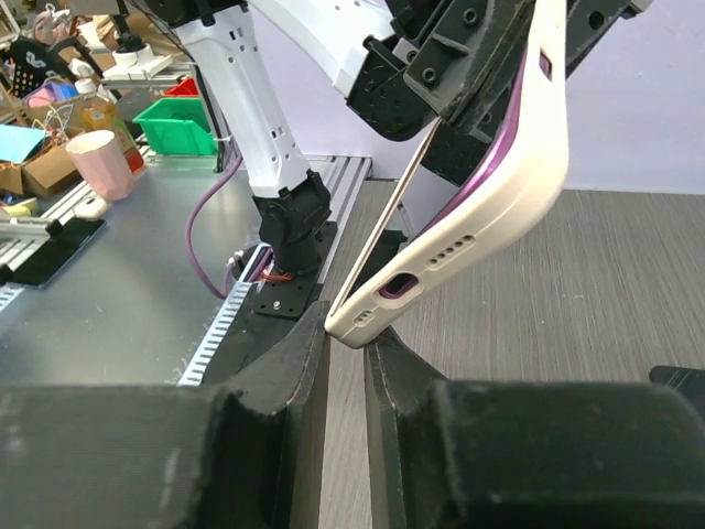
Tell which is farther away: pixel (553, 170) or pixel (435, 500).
Pixel (553, 170).
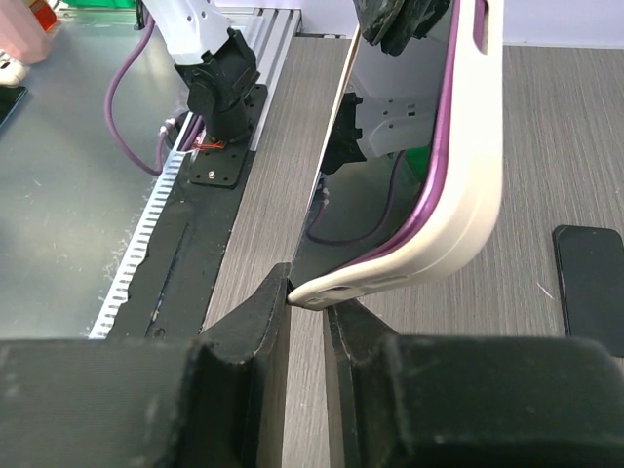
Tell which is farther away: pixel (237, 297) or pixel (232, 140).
Pixel (232, 140).
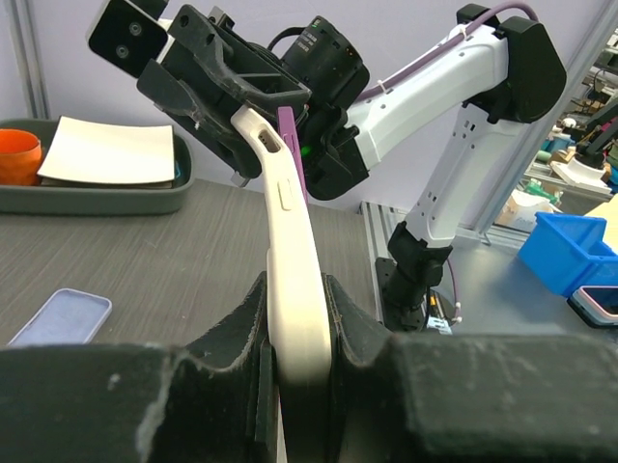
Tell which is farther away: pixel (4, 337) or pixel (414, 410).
Pixel (4, 337).
